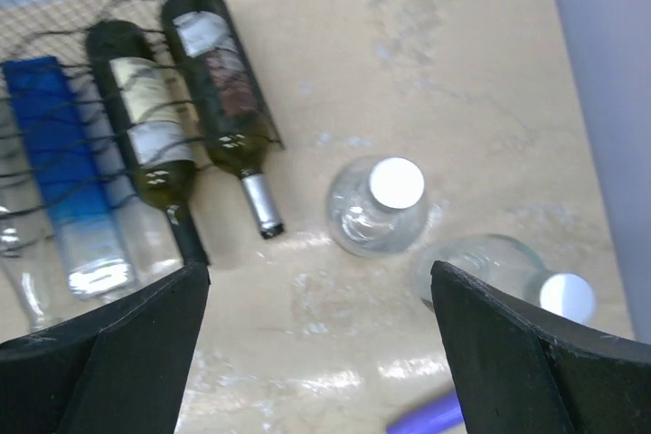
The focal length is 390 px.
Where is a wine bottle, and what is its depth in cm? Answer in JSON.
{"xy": [156, 155], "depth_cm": 40.6}
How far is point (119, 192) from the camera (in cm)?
48.2
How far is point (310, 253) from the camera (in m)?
0.478
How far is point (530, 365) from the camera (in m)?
0.079
